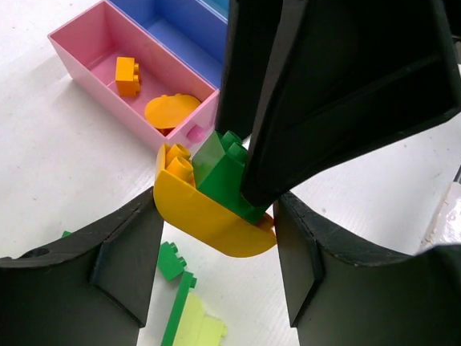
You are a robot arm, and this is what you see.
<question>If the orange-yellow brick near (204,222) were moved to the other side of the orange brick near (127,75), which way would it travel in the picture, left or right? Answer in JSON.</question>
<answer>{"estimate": "left"}</answer>
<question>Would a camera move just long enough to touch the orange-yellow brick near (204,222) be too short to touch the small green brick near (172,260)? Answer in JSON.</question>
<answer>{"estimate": "yes"}</answer>
